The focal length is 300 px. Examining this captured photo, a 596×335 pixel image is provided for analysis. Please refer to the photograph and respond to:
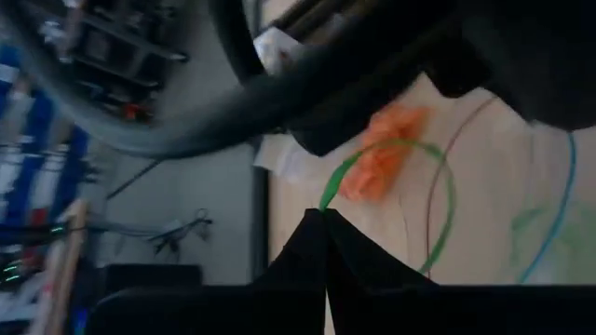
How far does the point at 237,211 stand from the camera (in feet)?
6.08

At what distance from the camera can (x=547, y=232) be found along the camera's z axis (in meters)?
0.25

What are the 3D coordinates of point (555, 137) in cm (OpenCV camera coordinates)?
(21.9, -2.8, 25.6)

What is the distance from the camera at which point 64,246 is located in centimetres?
173.1

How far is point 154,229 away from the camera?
8.716 feet

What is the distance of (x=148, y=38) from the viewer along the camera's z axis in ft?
11.11

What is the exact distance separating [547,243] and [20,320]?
2.60m

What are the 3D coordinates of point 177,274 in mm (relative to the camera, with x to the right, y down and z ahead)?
(-758, 647, 1850)

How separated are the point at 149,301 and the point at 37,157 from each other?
4247 millimetres

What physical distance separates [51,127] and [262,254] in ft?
13.30

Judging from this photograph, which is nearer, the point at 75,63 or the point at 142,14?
the point at 75,63

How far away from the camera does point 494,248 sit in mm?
269

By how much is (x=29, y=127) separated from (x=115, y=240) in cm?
181.3

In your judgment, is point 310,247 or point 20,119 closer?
point 310,247

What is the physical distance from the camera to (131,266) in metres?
1.70

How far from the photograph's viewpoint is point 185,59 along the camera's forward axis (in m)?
3.17

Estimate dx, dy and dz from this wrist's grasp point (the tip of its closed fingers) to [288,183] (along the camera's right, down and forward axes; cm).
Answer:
(-3.0, 0.3, 38.2)

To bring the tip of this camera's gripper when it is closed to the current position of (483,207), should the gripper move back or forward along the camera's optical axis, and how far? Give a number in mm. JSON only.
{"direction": "forward", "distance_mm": 172}

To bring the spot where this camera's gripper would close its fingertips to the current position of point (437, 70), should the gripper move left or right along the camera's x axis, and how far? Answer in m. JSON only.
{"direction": "right", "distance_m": 0.039}

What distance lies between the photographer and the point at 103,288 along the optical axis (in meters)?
1.55

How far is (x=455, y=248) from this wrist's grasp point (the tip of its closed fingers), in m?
0.24

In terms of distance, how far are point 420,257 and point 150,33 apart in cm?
405.6

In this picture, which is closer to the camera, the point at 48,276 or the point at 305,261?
the point at 305,261

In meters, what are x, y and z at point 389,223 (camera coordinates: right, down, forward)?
(0.103, 0.062, 0.348)

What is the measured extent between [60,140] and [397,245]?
13.921 feet

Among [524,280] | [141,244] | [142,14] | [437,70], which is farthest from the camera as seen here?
[142,14]

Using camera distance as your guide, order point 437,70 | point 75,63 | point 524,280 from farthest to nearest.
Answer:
point 75,63
point 524,280
point 437,70
